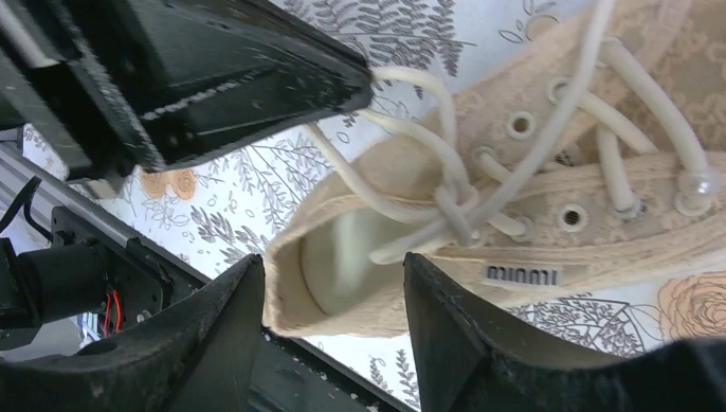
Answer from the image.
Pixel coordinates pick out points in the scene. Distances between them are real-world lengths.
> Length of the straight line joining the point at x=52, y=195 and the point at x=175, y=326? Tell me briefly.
I'd say 18.5in.
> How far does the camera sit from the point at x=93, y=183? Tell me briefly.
The camera is 5.9in from the point at x=93, y=183.
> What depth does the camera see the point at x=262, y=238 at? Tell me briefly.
The depth is 11.7in.
